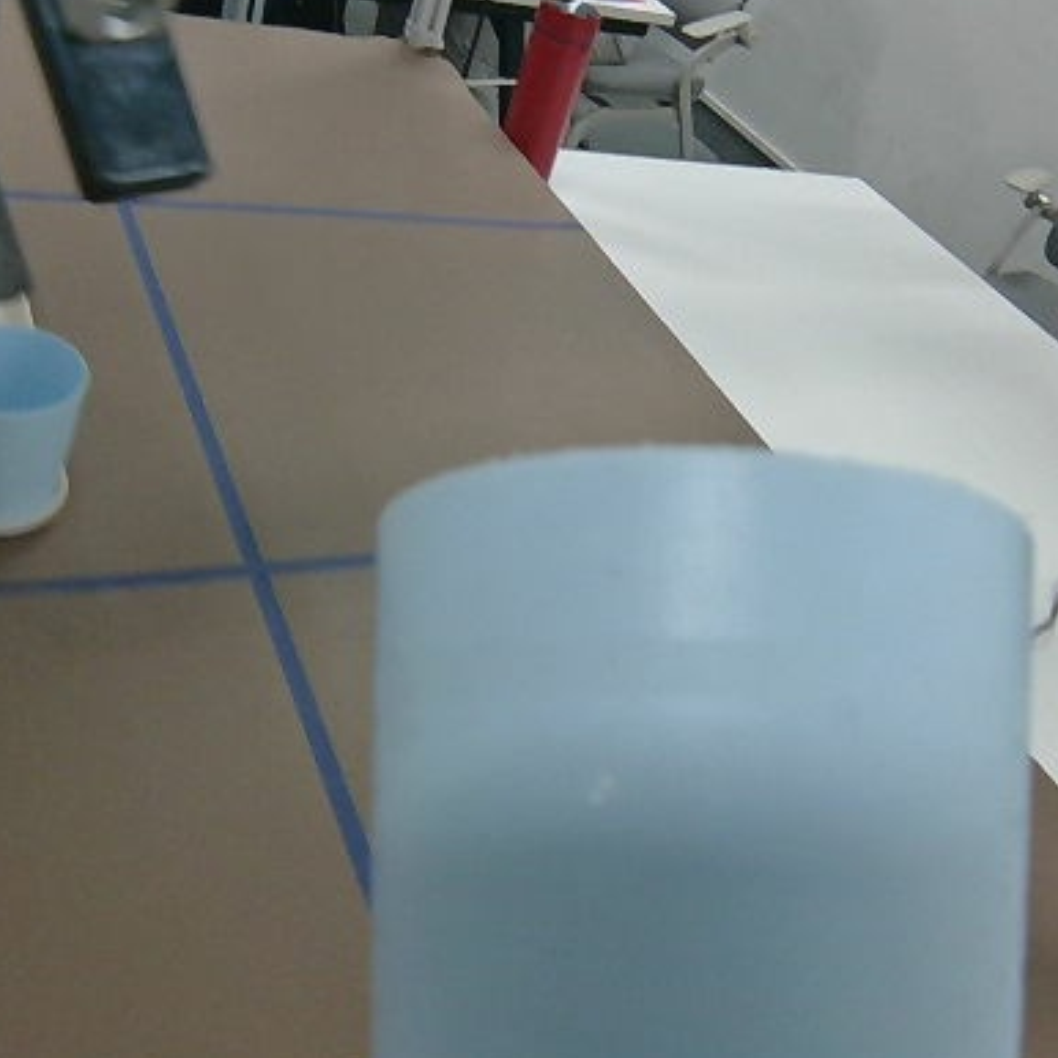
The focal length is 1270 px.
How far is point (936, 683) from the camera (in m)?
0.113
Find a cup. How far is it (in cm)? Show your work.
Location: (4, 385)
Edges: (4, 327), (4, 522)
Span in the image = 522 - 327 = 195 px
True span ≈ 9.7 cm
Distance = focal length * true span / span in the image = 1270 * 9.7 / 195 = 63.2 cm
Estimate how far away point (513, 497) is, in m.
0.117
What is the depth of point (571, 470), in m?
0.114
